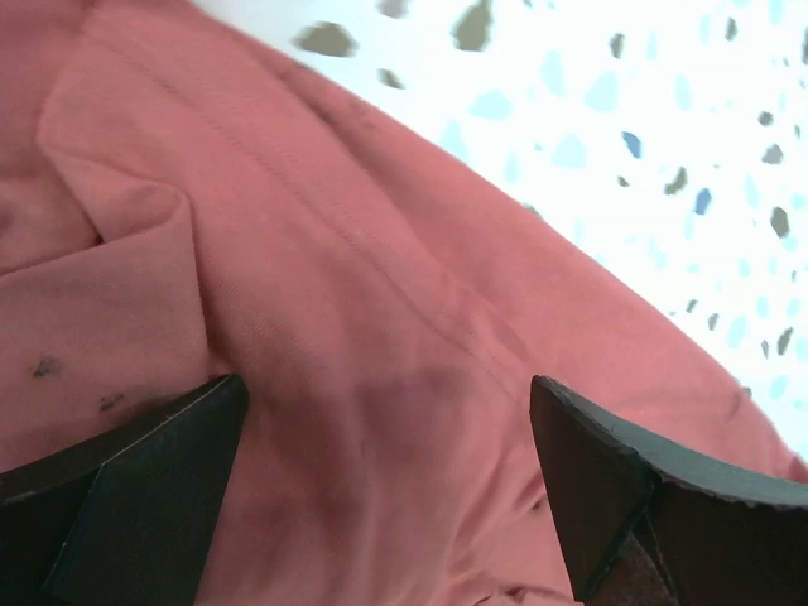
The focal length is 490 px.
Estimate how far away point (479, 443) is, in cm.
18.4
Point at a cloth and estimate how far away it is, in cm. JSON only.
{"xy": [211, 213], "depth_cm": 13.7}
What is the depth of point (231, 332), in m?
0.143
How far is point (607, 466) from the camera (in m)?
0.092
